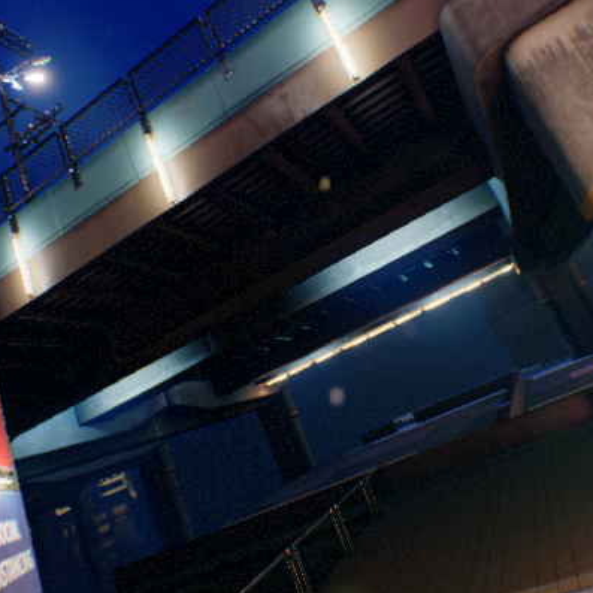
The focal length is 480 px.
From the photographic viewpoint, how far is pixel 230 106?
1082 centimetres

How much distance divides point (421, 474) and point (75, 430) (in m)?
16.7

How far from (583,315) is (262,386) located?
25333 millimetres

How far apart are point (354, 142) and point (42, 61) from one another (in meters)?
12.2

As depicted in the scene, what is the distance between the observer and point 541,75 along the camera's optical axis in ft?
23.9

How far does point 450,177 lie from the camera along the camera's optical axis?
39.6ft

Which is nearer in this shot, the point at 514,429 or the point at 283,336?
the point at 514,429

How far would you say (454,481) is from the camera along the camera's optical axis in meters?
15.0

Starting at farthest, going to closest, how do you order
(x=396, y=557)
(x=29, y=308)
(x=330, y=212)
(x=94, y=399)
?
(x=94, y=399) → (x=29, y=308) → (x=330, y=212) → (x=396, y=557)

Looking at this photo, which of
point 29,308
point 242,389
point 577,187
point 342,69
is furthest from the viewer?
point 242,389

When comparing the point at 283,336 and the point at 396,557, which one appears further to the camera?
the point at 283,336

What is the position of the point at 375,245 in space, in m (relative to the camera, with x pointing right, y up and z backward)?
(3.14, 2.03, -18.34)

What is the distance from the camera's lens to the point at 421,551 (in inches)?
409

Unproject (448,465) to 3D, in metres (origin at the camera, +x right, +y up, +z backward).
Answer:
(5.30, -5.76, -16.41)

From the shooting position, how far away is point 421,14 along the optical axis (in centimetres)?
898

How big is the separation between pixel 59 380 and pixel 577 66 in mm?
17742

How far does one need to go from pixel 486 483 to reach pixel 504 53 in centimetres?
1099

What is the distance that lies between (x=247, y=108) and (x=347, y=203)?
3911 millimetres

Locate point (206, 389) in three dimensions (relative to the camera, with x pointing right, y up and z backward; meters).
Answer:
(-6.06, -6.29, -34.01)

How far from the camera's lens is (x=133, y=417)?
27566 mm

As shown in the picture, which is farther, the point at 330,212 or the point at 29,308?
the point at 29,308

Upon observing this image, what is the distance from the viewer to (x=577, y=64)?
7048mm

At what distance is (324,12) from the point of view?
986 centimetres
